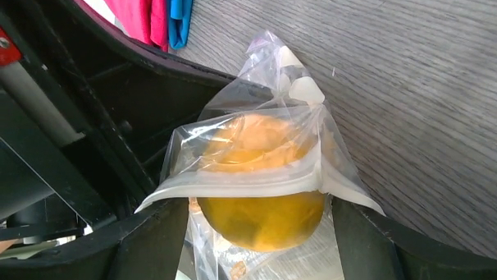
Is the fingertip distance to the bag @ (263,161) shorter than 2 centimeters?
no
